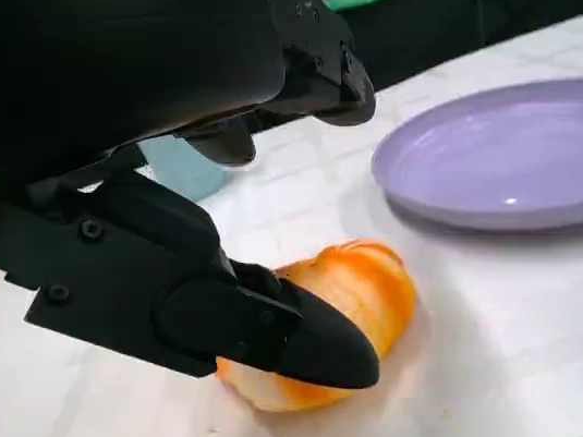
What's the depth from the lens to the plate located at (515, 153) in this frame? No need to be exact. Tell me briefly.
Close to 0.30 m.

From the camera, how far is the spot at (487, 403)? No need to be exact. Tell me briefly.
0.17 m from the camera.

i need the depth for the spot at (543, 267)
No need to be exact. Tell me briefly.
Roughly 0.21 m.

